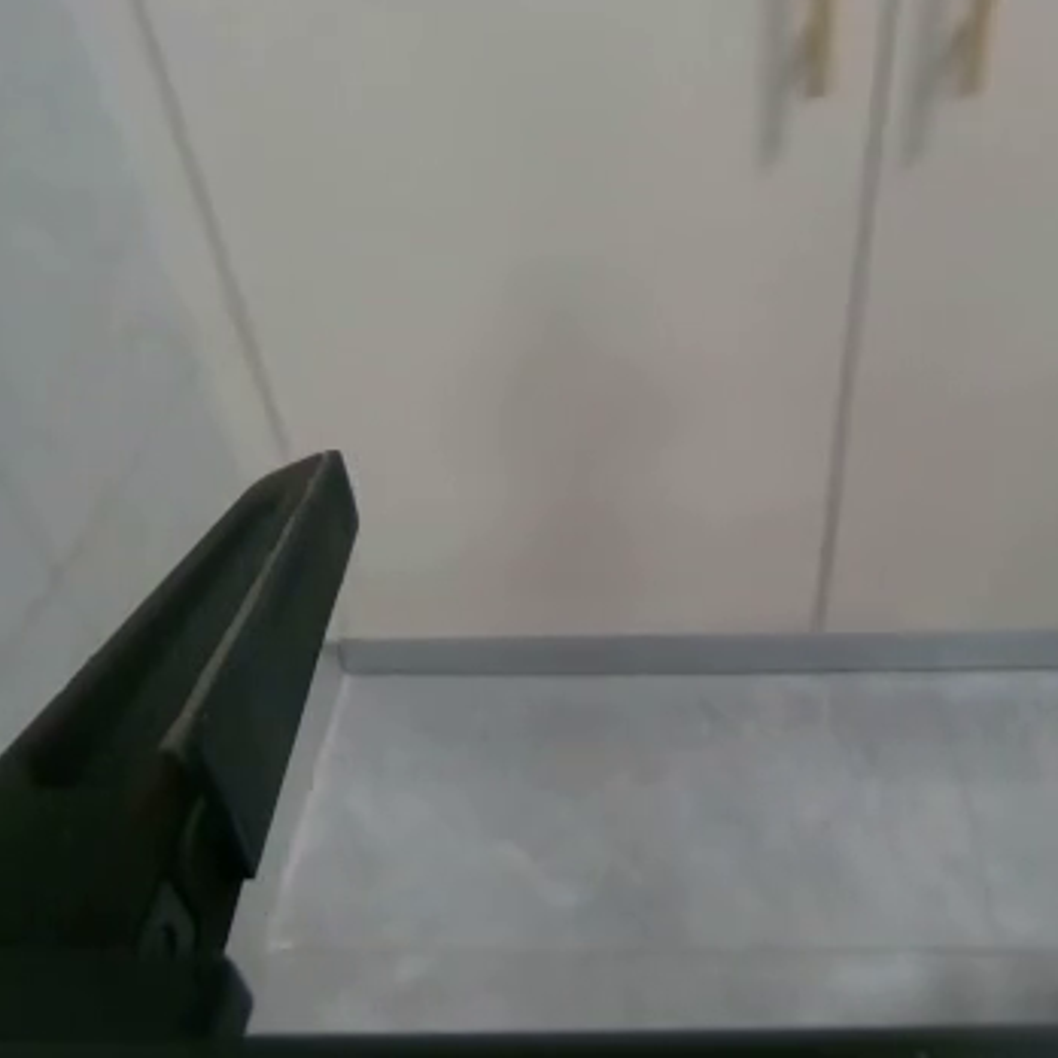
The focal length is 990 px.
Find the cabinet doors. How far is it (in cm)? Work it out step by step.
Pixel: (591, 269)
Edges: (250, 299), (846, 299)
Span in the image = 846 - 250 = 596 px
Real span ≈ 36.6 cm
Depth = focal length × real span / span in the image = 990 × 36.6 / 596 = 60.8 cm
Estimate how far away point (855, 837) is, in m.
0.779
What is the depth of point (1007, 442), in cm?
68.6
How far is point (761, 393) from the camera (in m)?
0.654
